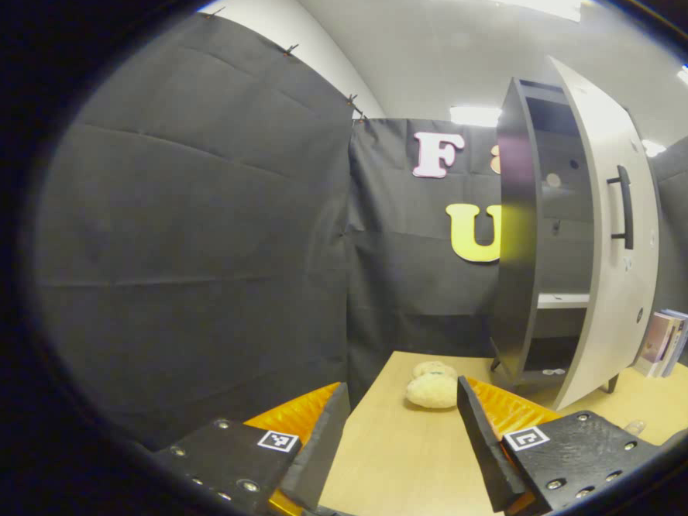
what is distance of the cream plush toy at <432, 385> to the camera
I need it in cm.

Roughly 53.4 cm.

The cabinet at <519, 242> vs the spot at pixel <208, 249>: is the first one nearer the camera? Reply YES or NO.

YES.

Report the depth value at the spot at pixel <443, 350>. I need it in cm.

Roughly 103.6 cm.

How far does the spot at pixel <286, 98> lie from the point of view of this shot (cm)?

Roughly 92.6 cm.

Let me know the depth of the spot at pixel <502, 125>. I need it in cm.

Roughly 61.4 cm.

